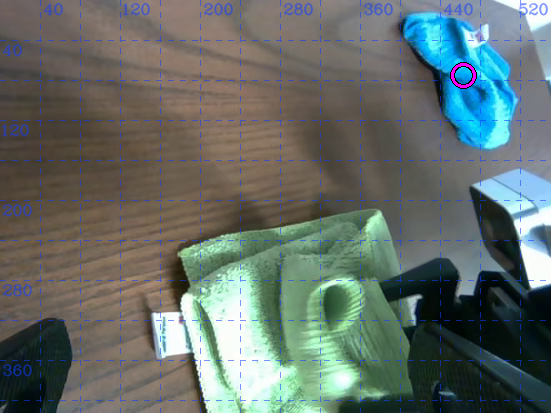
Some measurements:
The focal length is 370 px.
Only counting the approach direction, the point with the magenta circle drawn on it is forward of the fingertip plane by 35.2 cm.
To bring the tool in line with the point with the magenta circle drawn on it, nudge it right.
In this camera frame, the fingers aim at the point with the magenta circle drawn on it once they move up.
